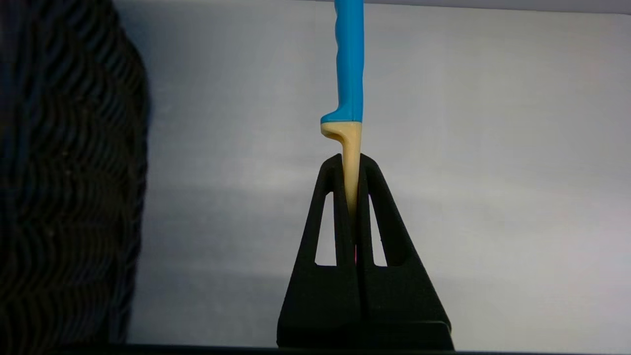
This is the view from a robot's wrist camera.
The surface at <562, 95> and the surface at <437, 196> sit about 9.8 centimetres from each other.
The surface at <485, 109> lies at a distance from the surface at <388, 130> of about 5.8 centimetres.
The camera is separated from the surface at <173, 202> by 16.4 centimetres.
